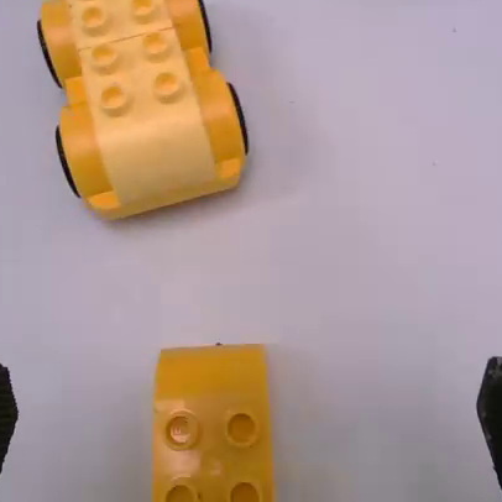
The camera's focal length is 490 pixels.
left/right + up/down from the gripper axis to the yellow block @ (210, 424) 9 millimeters left; 30 millimeters down
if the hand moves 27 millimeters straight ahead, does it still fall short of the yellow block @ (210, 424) No
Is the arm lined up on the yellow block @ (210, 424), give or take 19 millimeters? No
